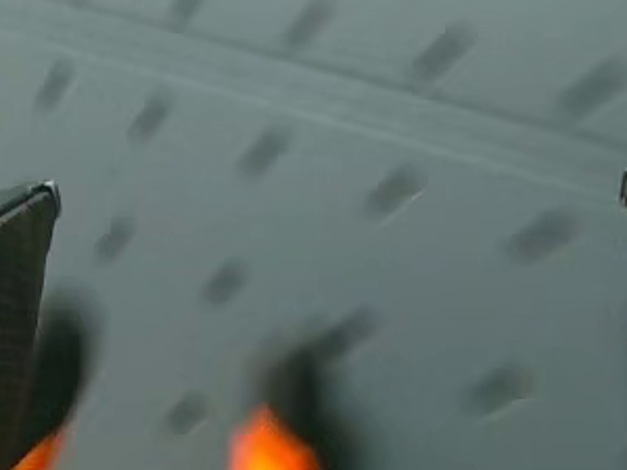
depth at the spot at (222,237)	15 cm
the spot at (473,134) depth estimate	14 cm
measured depth of the spot at (178,122)	15 cm
distance between the spot at (251,406) and the spot at (193,391)	1 cm
depth gap the spot at (193,391) vs the spot at (596,314)	2 cm
Euclidean the spot at (178,122)–the spot at (467,385)	7 cm
the spot at (251,406) range from camera	15 cm
estimated 3D distance, the spot at (473,134) to the spot at (222,237)	5 cm
